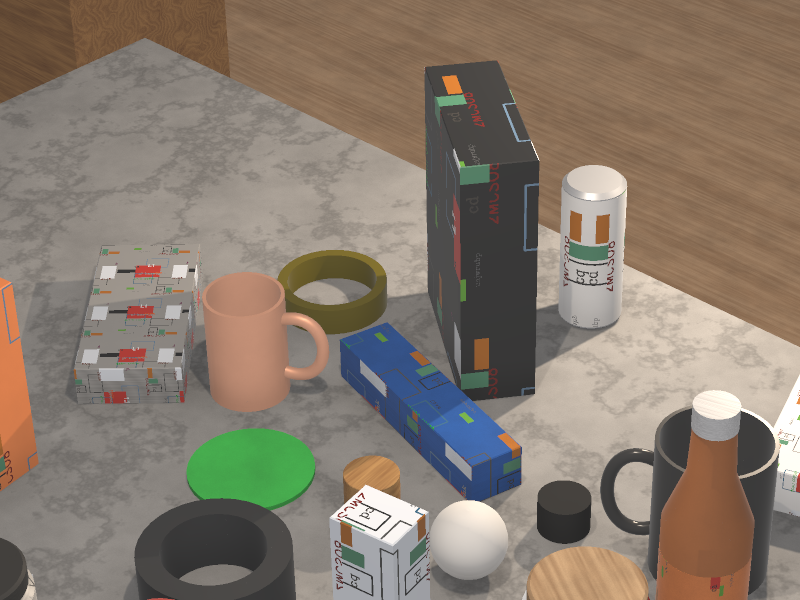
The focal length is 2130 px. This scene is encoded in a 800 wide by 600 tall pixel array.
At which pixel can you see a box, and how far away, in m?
(431,413), 1.634 m

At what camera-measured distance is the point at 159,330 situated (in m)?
1.737

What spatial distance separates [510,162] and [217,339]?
27.6 centimetres

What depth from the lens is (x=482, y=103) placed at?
1662 millimetres

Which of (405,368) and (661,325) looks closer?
(405,368)

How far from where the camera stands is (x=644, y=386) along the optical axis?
1.720 metres

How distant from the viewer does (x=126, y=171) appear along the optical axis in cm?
201.6

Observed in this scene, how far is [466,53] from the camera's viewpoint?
12.273 feet

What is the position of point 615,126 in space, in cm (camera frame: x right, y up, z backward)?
(35.7, 28.7, -351.8)

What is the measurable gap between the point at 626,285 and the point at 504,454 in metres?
0.303

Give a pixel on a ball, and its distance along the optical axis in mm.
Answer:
(468,540), 1498 mm

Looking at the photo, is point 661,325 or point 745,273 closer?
point 661,325

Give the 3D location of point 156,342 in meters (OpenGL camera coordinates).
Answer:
(-0.197, -0.034, -1.723)

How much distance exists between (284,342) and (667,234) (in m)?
1.636

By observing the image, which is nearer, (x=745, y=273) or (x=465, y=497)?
(x=465, y=497)

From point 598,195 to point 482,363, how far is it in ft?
0.544

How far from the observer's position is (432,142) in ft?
5.620

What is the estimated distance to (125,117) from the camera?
6.896 ft

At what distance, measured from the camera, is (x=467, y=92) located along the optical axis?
167.7cm
